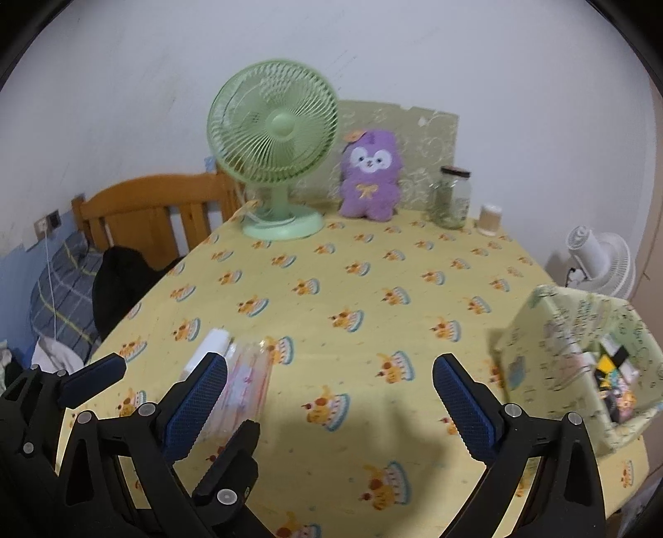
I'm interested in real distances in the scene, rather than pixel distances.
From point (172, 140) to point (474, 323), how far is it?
864 millimetres

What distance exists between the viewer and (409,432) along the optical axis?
17.2cm

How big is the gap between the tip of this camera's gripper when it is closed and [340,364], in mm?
113

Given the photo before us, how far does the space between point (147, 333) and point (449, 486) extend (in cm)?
34.7

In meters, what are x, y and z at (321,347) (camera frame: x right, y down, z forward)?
(-0.008, 0.063, 0.252)

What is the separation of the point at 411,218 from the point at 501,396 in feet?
1.563

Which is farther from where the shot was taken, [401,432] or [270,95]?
[270,95]

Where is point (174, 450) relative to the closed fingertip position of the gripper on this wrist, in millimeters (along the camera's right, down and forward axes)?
(-50, 16, -72)

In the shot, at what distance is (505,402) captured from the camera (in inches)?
7.15

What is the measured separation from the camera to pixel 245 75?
26.2 cm

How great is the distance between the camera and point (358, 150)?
0.517 metres

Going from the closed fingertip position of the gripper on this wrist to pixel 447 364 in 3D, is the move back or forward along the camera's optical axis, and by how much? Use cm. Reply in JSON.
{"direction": "back", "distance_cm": 3.3}

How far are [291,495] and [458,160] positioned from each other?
0.717 m

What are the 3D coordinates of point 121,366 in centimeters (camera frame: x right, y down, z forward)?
(-13.5, 5.4, 11.8)

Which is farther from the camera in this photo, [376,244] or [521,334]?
[376,244]

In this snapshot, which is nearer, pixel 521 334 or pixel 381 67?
pixel 521 334

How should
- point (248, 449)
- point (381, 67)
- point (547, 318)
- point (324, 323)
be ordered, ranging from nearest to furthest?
1. point (248, 449)
2. point (547, 318)
3. point (324, 323)
4. point (381, 67)

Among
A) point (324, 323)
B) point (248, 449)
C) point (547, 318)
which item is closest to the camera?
point (248, 449)

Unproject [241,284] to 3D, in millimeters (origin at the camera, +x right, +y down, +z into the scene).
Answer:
(-122, 1, 343)

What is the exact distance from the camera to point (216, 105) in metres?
0.277

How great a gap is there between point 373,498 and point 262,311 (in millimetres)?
232

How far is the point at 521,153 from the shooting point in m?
0.482

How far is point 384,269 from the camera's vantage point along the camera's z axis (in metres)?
0.379

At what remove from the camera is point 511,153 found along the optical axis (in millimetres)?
492

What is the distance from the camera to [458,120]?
0.482 meters

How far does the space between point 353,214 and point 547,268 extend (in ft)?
2.367

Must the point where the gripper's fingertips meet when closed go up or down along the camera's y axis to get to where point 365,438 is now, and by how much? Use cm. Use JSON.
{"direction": "down", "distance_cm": 8.3}
